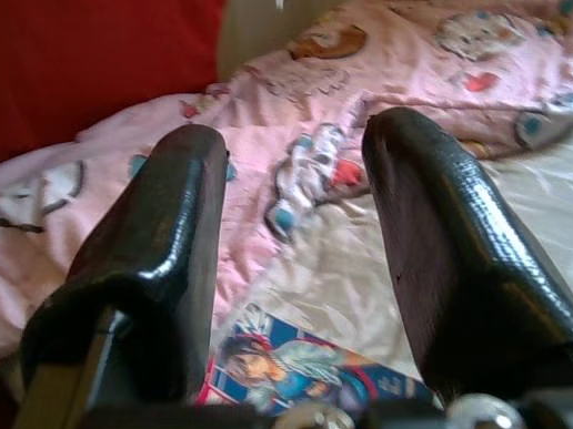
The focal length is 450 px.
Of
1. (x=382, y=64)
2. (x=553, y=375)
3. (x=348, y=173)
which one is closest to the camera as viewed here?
(x=553, y=375)

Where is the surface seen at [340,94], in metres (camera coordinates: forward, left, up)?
(0.854, -0.102, 0.232)

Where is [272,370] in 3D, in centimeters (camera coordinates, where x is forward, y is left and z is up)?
(46.1, 1.5, -16.2)

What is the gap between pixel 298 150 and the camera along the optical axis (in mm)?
664

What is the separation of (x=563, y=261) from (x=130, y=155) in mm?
597

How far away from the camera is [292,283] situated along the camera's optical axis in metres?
0.560

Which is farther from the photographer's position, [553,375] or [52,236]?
[52,236]

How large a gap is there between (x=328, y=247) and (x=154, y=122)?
1.297ft

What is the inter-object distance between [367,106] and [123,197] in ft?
2.370

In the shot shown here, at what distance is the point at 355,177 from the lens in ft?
2.171

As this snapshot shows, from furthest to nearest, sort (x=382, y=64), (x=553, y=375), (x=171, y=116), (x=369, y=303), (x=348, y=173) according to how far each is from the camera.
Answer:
(x=382, y=64), (x=171, y=116), (x=348, y=173), (x=369, y=303), (x=553, y=375)

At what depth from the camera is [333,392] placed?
17.23 inches

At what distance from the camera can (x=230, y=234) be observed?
0.584m

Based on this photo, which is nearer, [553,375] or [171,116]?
[553,375]

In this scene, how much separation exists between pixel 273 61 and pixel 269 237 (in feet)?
1.848

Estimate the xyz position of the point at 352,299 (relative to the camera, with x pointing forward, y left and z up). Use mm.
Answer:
(528, -77, -101)

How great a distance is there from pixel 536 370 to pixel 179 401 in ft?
0.213

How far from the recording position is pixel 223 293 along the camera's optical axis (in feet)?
1.734

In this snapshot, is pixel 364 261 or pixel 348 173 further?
pixel 348 173

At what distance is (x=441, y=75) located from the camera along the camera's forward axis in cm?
88.5

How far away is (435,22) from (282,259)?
31.41 inches

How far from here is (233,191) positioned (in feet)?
2.020

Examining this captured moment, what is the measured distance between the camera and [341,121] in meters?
0.710
